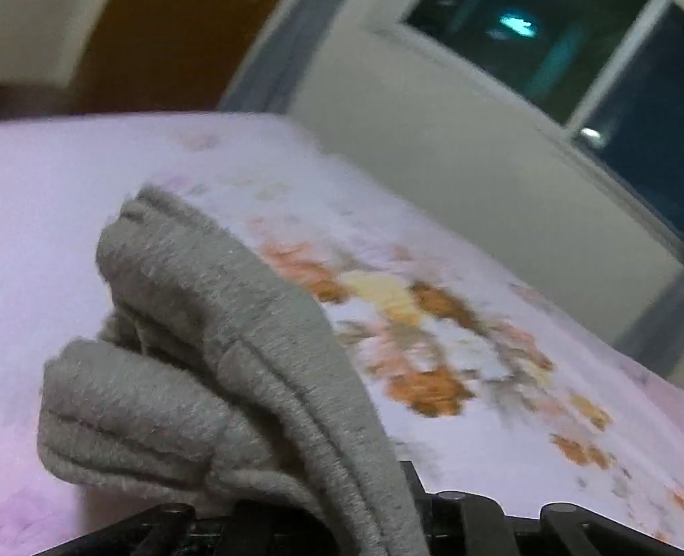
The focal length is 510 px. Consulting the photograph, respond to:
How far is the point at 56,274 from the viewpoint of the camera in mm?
295

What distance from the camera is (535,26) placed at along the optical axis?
68.91 inches

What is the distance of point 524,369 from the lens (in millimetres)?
632

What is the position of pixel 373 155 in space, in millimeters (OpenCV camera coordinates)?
(117, -479, 1931)

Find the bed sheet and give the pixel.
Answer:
(501, 358)

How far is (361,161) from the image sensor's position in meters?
1.94

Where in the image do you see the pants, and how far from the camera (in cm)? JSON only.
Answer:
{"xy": [231, 358], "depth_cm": 9.1}

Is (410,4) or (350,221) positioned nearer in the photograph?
(350,221)

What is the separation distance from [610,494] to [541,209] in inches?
62.27

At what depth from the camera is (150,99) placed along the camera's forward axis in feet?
6.59

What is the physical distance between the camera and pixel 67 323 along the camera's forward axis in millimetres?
266

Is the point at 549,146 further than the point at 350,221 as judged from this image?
Yes

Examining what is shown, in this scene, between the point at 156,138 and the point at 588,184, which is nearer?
the point at 156,138

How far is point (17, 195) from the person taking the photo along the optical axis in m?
0.34

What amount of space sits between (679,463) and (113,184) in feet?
3.03

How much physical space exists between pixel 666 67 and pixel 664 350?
1198 mm

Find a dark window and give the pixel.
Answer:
(602, 53)

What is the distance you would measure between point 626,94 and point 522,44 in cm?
46.6

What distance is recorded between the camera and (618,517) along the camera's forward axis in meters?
0.41

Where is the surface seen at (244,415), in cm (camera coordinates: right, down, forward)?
(-1.9, 2.6, 9.4)
